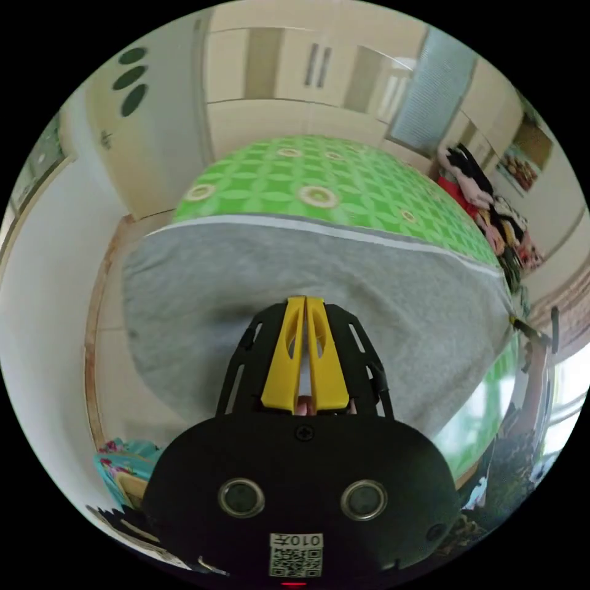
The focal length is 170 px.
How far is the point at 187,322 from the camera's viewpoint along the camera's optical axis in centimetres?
18.9

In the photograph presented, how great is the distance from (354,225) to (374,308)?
174 millimetres

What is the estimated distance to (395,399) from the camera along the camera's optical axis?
20.3 centimetres

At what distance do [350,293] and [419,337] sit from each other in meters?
0.148

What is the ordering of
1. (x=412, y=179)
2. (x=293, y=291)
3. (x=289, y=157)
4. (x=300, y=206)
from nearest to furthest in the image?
(x=293, y=291) < (x=300, y=206) < (x=289, y=157) < (x=412, y=179)

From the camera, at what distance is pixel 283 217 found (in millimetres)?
289

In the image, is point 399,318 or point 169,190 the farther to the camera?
point 169,190

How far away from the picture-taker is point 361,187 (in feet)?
1.291

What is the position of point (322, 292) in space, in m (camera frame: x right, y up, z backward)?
(0.036, 0.012, -0.239)

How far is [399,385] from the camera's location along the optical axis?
0.696 ft

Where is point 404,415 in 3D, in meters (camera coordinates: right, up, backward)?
(0.160, -0.171, -0.194)

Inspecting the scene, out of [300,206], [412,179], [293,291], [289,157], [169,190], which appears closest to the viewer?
[293,291]

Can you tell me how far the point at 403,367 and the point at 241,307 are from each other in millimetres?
252

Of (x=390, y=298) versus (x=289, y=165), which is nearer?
(x=390, y=298)

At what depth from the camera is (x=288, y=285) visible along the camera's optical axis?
0.235 metres

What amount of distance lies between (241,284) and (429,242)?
459mm

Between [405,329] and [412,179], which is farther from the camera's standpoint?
[412,179]

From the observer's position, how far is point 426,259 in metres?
0.323

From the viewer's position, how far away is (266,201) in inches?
11.98

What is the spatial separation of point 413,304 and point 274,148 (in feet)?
1.984

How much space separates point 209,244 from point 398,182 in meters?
0.664

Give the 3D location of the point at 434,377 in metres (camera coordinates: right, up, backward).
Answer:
(0.237, -0.130, -0.223)

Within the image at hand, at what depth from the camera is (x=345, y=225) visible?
30.8cm
